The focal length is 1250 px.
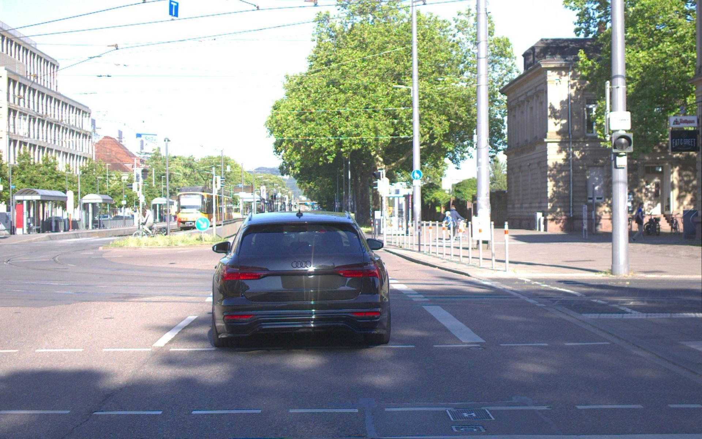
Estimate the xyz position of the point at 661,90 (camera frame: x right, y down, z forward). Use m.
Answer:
(15.42, -6.07, 61.66)

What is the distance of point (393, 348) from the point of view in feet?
42.2

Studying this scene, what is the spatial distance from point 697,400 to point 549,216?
65.1m

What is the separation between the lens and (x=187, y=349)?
1308cm

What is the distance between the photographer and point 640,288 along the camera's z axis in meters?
21.2

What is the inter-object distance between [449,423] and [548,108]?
2717 inches

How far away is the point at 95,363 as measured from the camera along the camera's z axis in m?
12.1

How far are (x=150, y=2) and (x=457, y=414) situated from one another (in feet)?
49.8

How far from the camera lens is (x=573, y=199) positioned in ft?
239

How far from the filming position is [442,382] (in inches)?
421

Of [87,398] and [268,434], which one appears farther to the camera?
[87,398]

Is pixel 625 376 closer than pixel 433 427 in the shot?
No

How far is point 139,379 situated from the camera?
1092 centimetres

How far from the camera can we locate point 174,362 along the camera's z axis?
1220cm

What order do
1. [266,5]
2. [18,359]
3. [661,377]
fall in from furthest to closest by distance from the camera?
1. [266,5]
2. [18,359]
3. [661,377]

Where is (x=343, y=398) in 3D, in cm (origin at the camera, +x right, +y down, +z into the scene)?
(-4, 144, 993)

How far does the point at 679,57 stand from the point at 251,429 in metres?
56.3

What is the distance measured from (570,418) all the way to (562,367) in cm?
279

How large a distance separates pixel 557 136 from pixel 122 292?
5324 cm

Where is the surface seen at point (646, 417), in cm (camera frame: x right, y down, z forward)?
(211, 143, 887)

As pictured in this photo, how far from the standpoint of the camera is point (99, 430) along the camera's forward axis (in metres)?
8.62

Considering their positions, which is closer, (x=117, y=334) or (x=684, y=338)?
(x=684, y=338)

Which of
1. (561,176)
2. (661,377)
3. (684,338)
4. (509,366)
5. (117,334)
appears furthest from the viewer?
(561,176)
